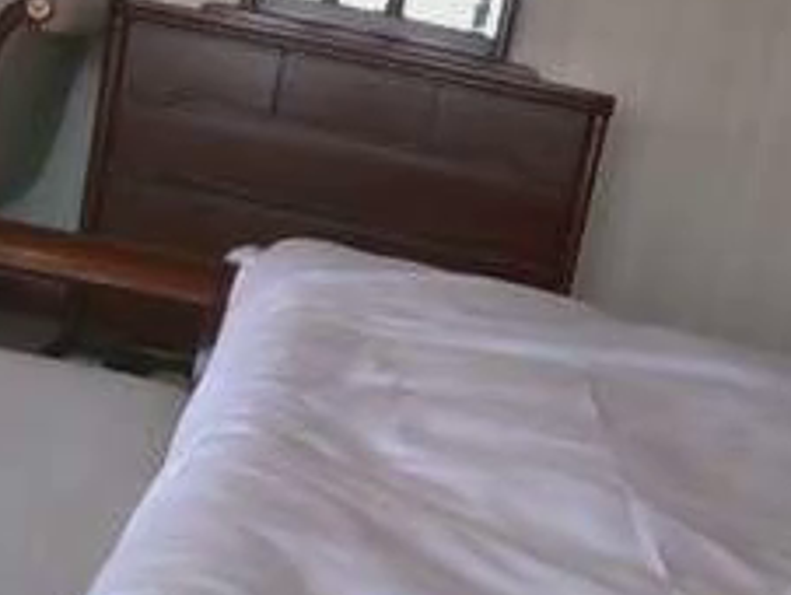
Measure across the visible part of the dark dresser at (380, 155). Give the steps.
Physical size ~ 111.6 cm
Edges: (100, 114), (588, 186)
Apparent size = sqrt((588 - 100)**2 + (186 - 114)**2) = 493 px
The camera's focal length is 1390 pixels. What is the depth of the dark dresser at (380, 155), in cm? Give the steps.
Depth = focal length * physical size / apparent size = 1390 * 111.6 / 493 = 314.7 cm
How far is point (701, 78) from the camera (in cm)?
357.9
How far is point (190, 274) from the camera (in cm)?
173.3
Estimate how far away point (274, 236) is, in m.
3.183
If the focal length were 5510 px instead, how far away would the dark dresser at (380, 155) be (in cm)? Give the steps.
Depth = focal length * physical size / apparent size = 5510 * 111.6 / 493 = 1247.3 cm
